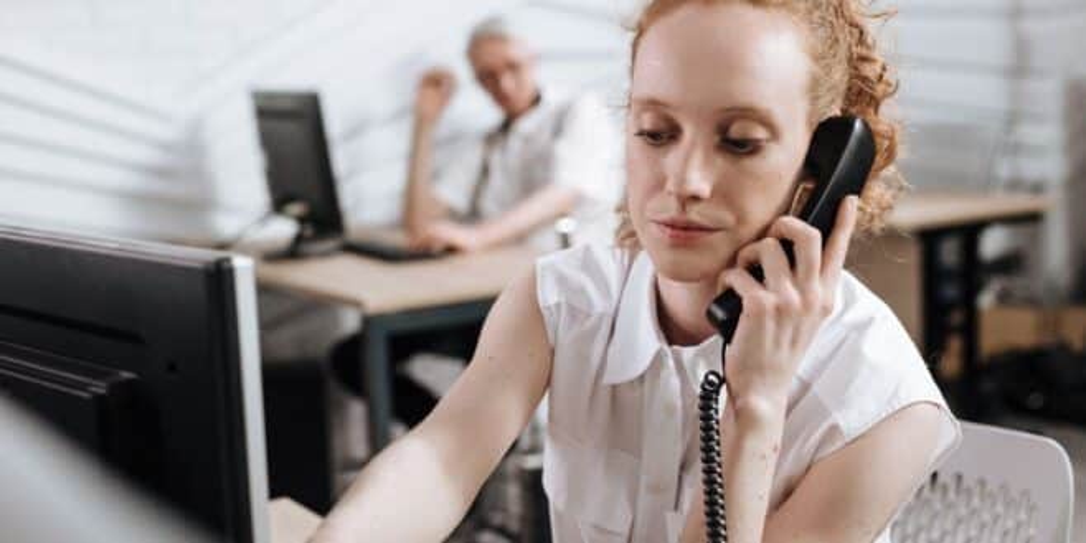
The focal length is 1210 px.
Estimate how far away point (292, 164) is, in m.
2.926
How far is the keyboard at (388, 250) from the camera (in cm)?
288.5
